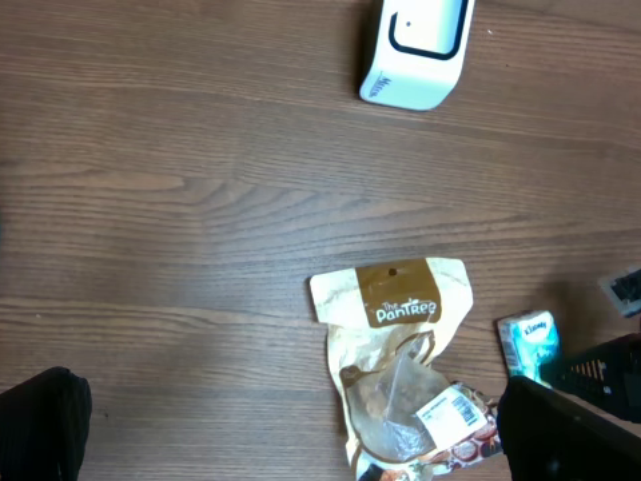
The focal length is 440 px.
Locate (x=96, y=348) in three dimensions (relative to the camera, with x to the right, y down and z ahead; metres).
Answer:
(-0.199, 0.096, 0.370)

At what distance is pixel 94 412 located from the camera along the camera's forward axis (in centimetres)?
36.3

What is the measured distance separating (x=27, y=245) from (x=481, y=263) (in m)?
0.447

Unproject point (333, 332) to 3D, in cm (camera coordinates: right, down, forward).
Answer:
(1.1, 8.9, 42.3)

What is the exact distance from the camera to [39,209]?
374mm

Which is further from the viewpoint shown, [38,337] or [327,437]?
[327,437]

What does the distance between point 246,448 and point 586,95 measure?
55.6 centimetres

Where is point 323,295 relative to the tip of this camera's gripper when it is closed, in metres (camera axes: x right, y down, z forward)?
(0.010, 0.019, 0.320)

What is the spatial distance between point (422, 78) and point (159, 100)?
25.7cm

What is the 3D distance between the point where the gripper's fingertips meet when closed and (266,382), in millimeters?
326

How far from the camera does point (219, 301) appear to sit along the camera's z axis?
15.84 inches

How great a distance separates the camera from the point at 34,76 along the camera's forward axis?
0.388 metres

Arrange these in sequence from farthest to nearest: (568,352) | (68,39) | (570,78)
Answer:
1. (570,78)
2. (568,352)
3. (68,39)

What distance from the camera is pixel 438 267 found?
42.2 cm

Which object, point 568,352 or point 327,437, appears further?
point 568,352

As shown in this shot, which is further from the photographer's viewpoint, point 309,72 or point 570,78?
point 570,78

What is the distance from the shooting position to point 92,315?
37.3cm

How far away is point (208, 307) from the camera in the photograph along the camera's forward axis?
1.309 ft

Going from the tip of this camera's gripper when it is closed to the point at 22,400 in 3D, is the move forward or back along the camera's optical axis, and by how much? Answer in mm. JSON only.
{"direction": "back", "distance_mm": 22}

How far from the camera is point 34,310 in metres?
0.361

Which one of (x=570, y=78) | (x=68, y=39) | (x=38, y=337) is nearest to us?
(x=38, y=337)

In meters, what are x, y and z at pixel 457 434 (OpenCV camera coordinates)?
(0.114, 0.163, 0.370)

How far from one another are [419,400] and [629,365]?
17.2 centimetres

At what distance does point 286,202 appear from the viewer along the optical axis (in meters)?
0.432

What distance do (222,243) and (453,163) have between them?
0.870 ft

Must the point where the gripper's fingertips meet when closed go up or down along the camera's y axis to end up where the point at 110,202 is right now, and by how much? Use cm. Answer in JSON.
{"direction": "up", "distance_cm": 7.0}

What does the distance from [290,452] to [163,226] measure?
241mm
